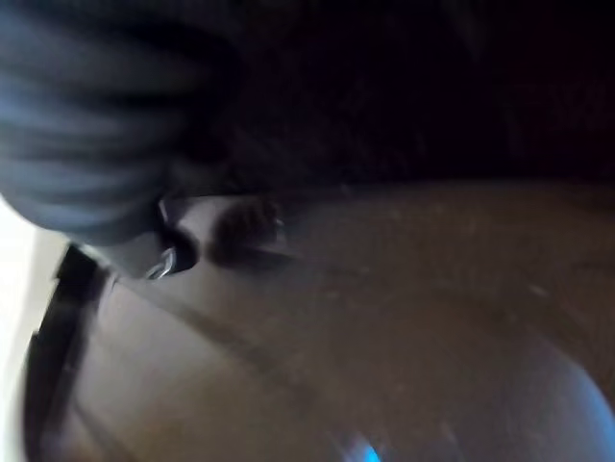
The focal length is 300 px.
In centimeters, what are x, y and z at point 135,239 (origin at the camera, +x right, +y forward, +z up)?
(-4.8, 9.2, 0.2)

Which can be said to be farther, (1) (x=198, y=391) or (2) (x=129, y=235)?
(1) (x=198, y=391)

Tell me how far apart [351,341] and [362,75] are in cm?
7.4

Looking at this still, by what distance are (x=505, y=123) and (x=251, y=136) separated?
7.2cm

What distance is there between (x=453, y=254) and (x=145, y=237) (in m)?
0.089

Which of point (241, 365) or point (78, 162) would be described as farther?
point (241, 365)

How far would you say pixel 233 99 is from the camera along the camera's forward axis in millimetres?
95

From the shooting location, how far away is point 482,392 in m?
0.068

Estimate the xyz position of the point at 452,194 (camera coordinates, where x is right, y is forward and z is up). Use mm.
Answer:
(43, 81, 14)

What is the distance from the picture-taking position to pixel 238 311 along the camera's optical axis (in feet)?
0.377

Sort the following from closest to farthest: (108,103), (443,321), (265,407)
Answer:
(108,103), (443,321), (265,407)

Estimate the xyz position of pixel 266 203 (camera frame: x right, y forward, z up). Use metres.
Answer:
(-0.010, 0.116, 0.016)

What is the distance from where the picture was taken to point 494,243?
74 millimetres

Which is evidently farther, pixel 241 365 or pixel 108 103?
pixel 241 365

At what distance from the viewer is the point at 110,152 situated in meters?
0.061

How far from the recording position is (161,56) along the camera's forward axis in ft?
0.171

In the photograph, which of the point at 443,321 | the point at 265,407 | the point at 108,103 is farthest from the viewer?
the point at 265,407

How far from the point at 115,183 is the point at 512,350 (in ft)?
0.314

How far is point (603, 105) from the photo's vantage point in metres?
0.062

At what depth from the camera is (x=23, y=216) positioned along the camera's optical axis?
0.075 metres

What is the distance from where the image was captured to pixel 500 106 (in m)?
0.070

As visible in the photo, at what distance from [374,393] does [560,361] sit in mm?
42

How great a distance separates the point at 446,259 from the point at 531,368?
0.095 ft
